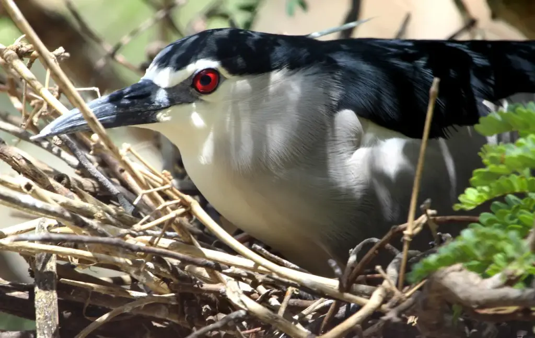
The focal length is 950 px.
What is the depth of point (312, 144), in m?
0.603
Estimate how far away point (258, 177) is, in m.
0.608
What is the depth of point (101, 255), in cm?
54.0
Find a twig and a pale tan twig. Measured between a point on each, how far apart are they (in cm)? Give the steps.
Twig: pixel (117, 245), depth ≈ 48.2 cm
Pale tan twig: pixel (418, 179), depth ≈ 49.0 cm
Difference in the image plane ≈ 15.8 cm
Depth difference = 49.0 − 48.2 = 0.8 cm
Total distance = √(difference in the image plane² + depth difference²) = √(15.8² + 0.8²) = 15.8 cm
